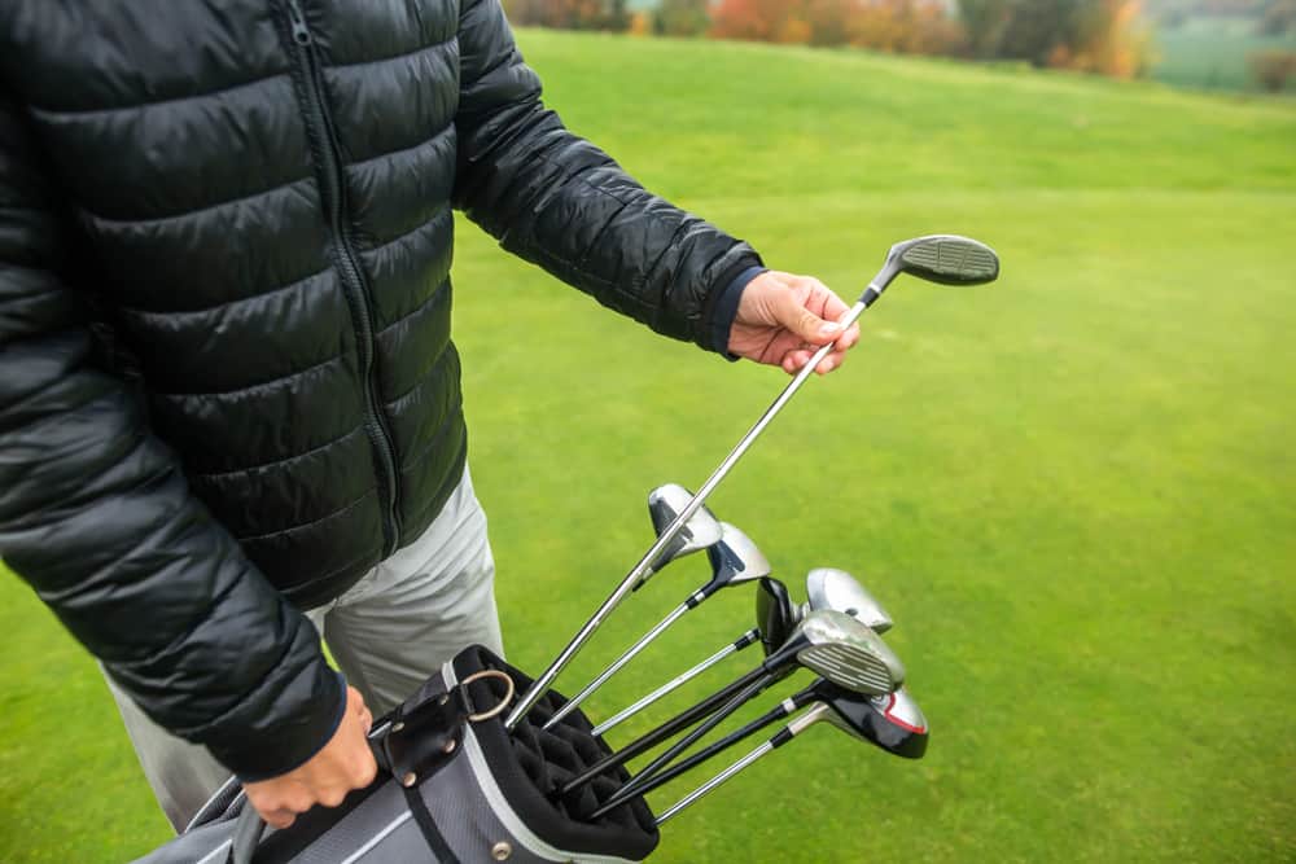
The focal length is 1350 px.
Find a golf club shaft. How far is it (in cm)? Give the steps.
Location: (679, 520)
Edges: (504, 726), (874, 286)
Span in pixels = √((874 - 504)² + (726 - 286)²) = 575 px
Physical span ≈ 48.8 cm
Depth = focal length · physical span / span in pixels = 1350 · 48.8 / 575 = 114.6 cm
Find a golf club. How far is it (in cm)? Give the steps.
Location: (901, 258)
Edges: (504, 724), (955, 238)
Span in pixels = √((955 - 504)² + (724 - 238)²) = 663 px
Physical span ≈ 61.4 cm
Depth = focal length · physical span / span in pixels = 1350 · 61.4 / 663 = 125.0 cm
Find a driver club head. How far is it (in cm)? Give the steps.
Location: (846, 653)
Edges: (796, 628), (903, 682)
Span in pixels = √((903 - 796)² + (682 - 628)²) = 120 px
Physical span ≈ 9.3 cm
Depth = focal length · physical span / span in pixels = 1350 · 9.3 / 120 = 104.6 cm
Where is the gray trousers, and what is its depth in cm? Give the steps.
Location: (362, 640)
Edges: (152, 784), (490, 555)
Span in pixels = √((490 - 152)² + (784 - 555)²) = 408 px
Physical span ≈ 39.1 cm
Depth = focal length · physical span / span in pixels = 1350 · 39.1 / 408 = 129.4 cm
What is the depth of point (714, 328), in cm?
125.9
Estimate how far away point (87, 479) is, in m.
0.889
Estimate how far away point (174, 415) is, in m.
1.011
